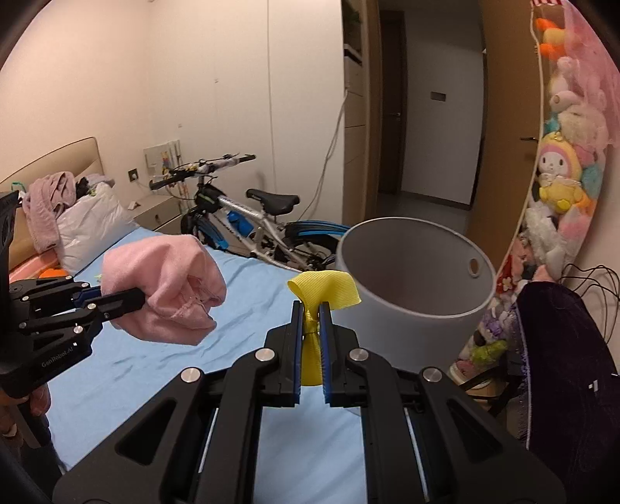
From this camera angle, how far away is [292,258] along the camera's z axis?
111.0 centimetres

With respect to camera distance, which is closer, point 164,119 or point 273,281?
point 273,281

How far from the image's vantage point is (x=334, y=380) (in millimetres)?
71

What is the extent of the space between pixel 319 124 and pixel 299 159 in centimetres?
21.9

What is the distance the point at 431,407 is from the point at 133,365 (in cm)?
63.3

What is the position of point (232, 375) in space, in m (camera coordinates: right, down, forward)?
(-0.025, 0.041, 0.067)

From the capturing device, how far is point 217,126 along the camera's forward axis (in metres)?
1.270

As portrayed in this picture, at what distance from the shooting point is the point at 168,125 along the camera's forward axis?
1401mm

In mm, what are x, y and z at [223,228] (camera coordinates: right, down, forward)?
(-478, -113, 1254)

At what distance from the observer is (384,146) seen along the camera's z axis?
251.7 cm

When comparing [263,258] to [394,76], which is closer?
[263,258]

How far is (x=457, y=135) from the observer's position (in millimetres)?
2080

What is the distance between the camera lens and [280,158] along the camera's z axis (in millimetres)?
1227

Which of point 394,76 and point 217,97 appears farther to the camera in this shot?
point 394,76

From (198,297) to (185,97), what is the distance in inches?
67.25

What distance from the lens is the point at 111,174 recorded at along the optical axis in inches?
50.03

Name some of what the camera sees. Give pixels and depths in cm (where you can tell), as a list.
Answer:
- bicycle (248, 221): 120.0 cm
- dark purple cloth (562, 368)

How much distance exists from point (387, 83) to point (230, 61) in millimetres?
1889
